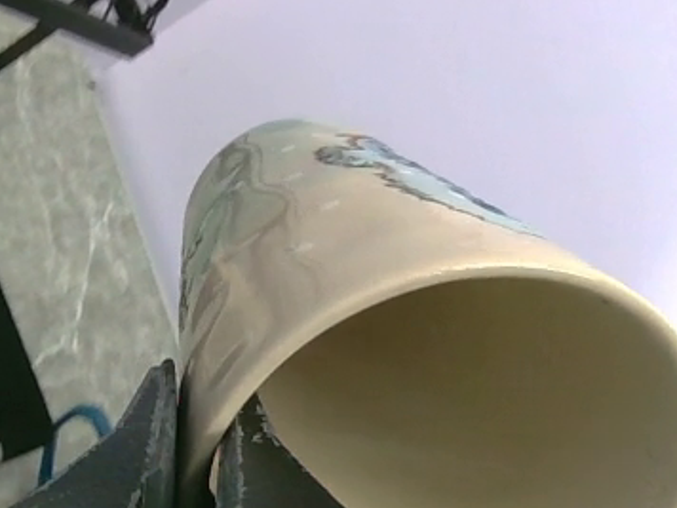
camera range to the surface at (607, 208) (centimetres) = 75.7
the surface at (489, 25) observed depth (centimetres) = 80.7
the surface at (406, 212) camera range (centimetres) = 13.6
the surface at (181, 198) compared to the surface at (350, 421), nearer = surface at (350, 421)
camera-to-surface at (455, 429) distance (centimetres) = 18.9
the surface at (251, 153) camera distance (centimetres) = 19.8
the surface at (406, 212) to the surface at (181, 198) straight line (centimetres) = 80.0
